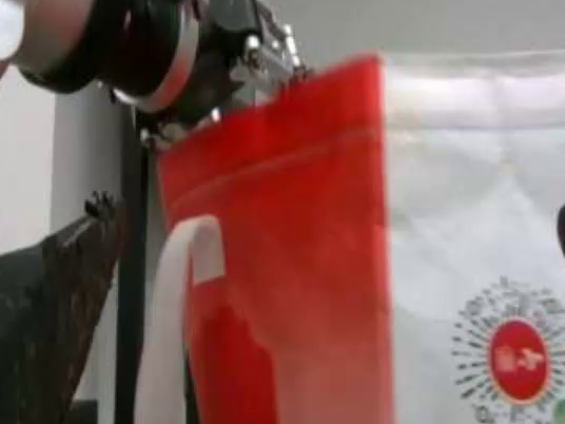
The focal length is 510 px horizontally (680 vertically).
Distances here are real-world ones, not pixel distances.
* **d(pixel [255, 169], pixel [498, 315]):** 0.109 m
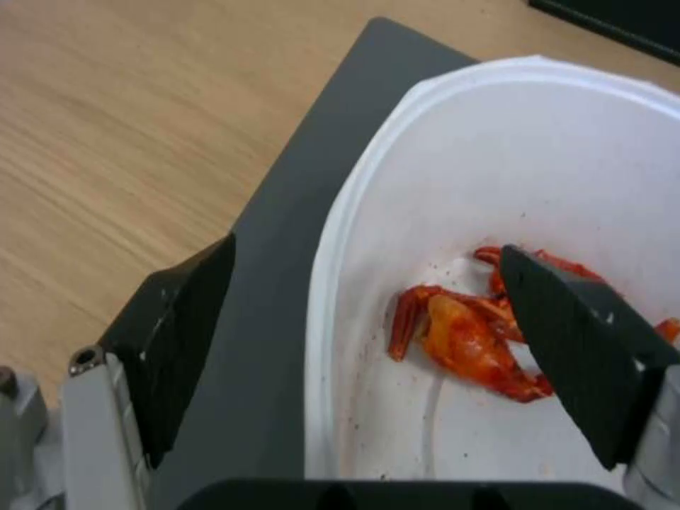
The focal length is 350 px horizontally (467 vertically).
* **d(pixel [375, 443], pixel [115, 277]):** 0.159 m
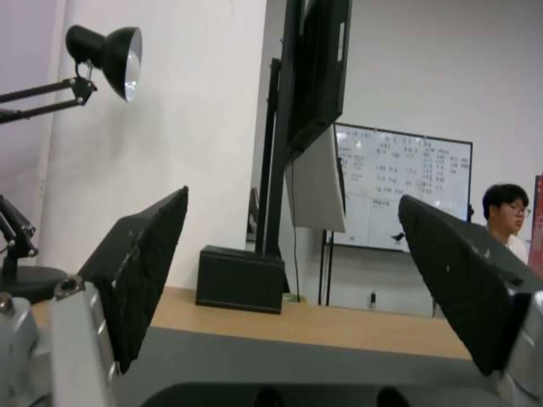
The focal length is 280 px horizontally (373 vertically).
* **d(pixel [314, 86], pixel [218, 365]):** 0.674 m
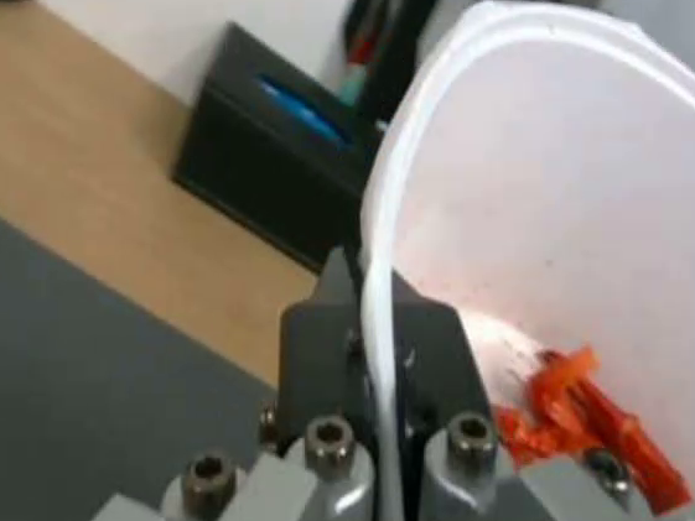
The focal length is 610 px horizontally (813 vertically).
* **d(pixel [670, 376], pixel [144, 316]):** 0.377 m
